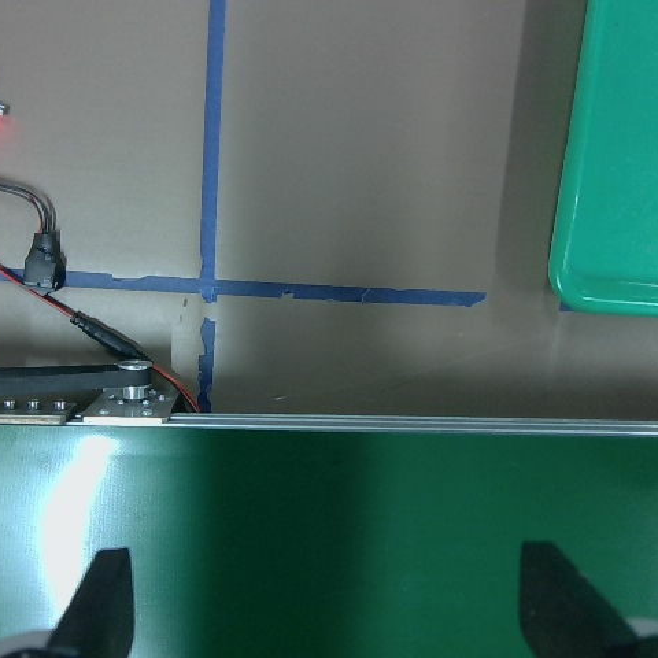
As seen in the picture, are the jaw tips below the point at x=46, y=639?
no
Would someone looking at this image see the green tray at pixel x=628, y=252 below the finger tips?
no
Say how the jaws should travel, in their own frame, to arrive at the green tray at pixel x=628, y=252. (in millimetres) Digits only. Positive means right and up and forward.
(224, 80, 275)
